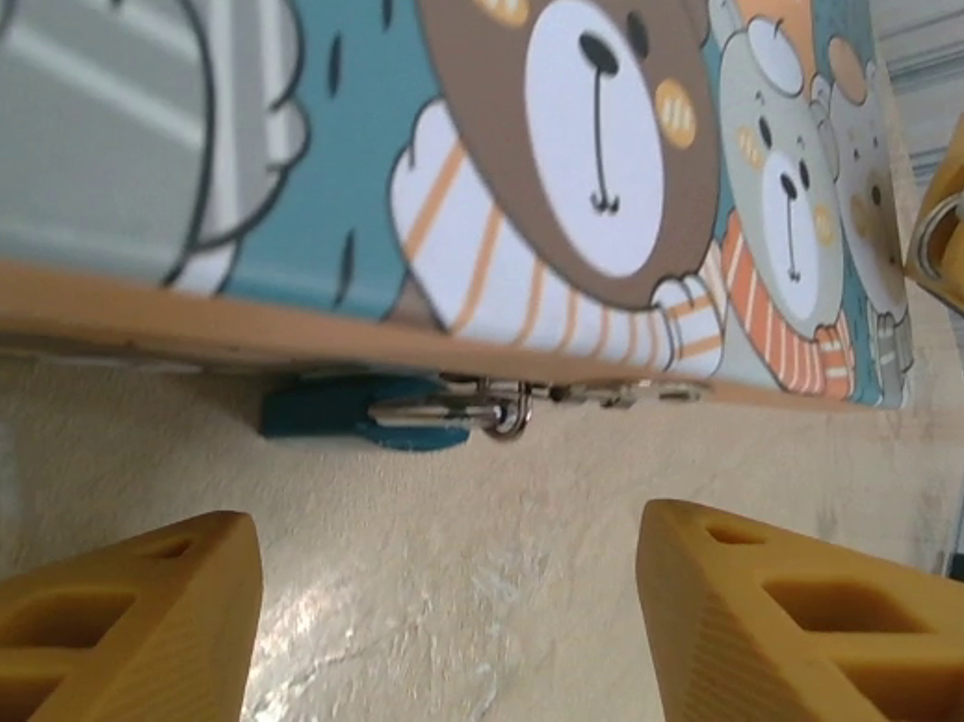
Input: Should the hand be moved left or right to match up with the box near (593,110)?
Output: right
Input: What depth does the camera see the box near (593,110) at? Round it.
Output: about 3 in
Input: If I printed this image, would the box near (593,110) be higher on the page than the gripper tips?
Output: yes
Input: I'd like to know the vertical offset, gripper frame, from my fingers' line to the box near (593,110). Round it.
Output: 2 in up
